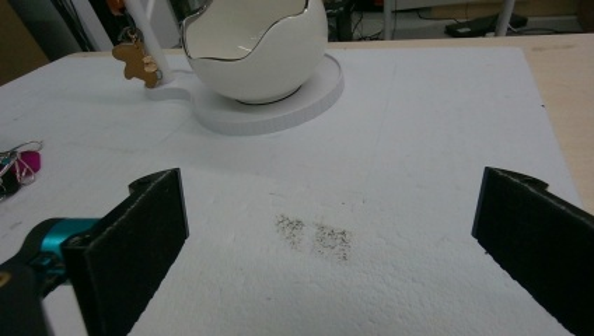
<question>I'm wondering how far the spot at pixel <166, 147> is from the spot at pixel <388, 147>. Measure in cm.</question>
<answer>20.4</answer>
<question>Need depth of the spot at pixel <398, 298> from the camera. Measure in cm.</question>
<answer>15.1</answer>
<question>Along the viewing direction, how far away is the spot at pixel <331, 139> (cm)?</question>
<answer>25.8</answer>
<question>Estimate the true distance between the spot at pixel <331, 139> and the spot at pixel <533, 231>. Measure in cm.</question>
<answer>19.2</answer>
